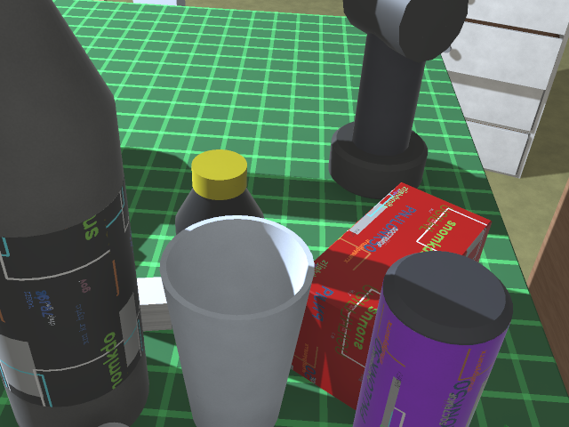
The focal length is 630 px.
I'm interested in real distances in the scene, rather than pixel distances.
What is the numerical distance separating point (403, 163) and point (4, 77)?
0.357 m

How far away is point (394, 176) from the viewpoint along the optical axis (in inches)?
20.34

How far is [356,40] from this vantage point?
80.6 centimetres

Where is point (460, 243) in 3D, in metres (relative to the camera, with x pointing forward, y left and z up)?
(0.381, -0.106, -0.018)

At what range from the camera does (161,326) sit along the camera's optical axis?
40.5 cm

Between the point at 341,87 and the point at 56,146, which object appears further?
the point at 341,87

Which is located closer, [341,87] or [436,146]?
[436,146]

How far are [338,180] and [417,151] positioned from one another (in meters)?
0.070

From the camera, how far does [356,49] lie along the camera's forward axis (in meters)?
0.783

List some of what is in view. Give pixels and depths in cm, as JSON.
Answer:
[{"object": "block", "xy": [153, 304], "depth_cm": 39.2}, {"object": "cup", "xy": [236, 347], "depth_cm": 28.1}]

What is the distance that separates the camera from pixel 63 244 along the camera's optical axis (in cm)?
25.4

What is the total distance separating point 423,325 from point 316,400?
0.484 ft

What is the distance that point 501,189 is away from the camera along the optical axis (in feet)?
6.738

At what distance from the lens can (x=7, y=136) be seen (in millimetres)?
222

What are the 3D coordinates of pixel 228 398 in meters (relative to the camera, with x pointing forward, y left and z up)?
(0.311, 0.028, -0.091)

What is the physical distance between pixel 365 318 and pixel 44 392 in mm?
164

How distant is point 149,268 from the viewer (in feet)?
1.484

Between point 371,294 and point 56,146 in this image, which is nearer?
point 56,146
